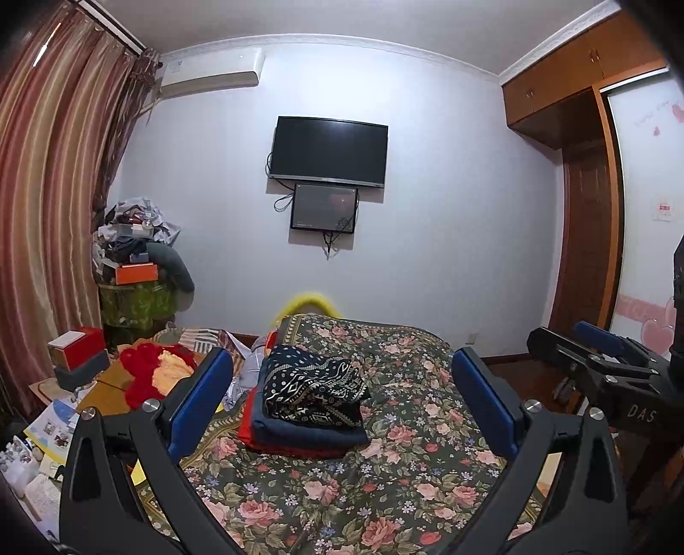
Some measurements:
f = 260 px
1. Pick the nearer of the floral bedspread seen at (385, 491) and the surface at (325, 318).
For the floral bedspread seen at (385, 491) versus the surface at (325, 318), closer to the camera is the floral bedspread seen at (385, 491).
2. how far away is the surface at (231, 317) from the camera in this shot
From the viewpoint of this photo, the surface at (231, 317) is 5.5 feet away.
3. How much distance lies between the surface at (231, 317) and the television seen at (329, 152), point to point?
The distance from the surface at (231, 317) to the television seen at (329, 152) is 4.2 feet.
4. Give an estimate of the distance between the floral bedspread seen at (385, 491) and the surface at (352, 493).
The straight-line distance between the floral bedspread seen at (385, 491) and the surface at (352, 493) is 0.2 feet.
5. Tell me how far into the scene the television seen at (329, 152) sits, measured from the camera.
In this image, the depth of the television seen at (329, 152) is roughly 5.0 feet.
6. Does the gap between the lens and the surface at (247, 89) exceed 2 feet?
Yes.
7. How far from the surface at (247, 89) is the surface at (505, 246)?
The Euclidean distance from the surface at (505, 246) to the surface at (247, 89) measures 7.5 feet.
